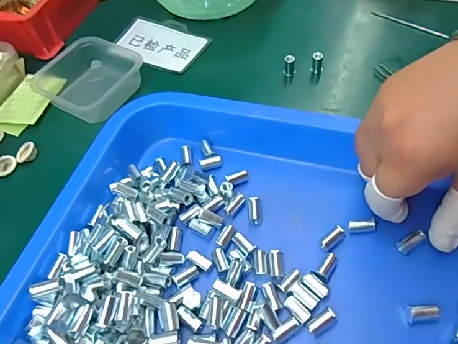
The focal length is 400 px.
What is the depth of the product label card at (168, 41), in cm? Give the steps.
Edges: (121, 35), (196, 58)
True span ~ 8.1 cm
Span in the image = sqrt((196 - 121)**2 + (58 - 35)**2) = 78 px
Distance from the camera = focal length * true span / span in the image = 400 * 8.1 / 78 = 41.5 cm
